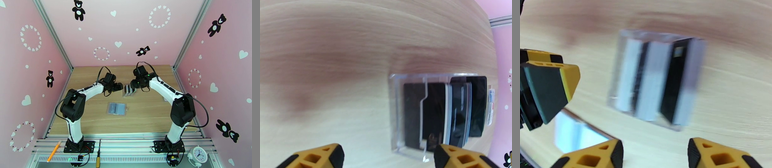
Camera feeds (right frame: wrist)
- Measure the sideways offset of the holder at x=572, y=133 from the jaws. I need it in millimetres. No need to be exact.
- 161 mm left.
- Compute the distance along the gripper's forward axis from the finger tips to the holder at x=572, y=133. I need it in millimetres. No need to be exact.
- 115 mm.
